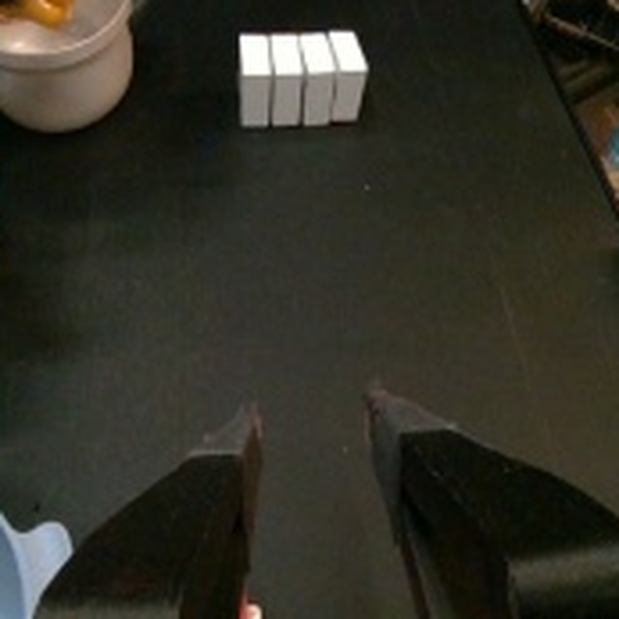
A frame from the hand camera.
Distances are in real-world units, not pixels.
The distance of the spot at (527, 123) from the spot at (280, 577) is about 13.4 in.
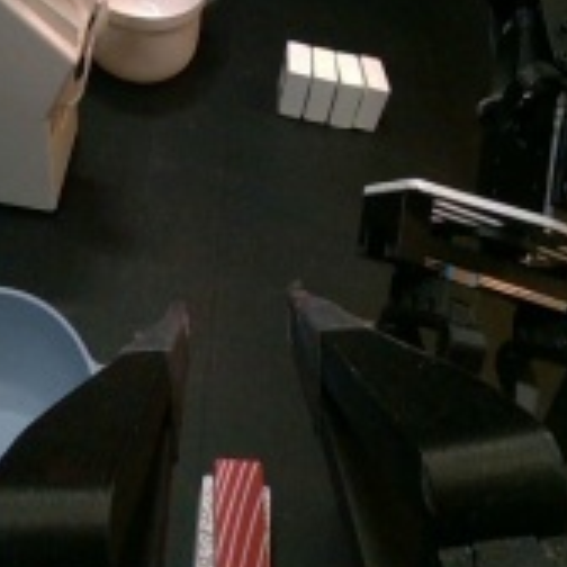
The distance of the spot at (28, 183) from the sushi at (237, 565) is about 8.8 in.
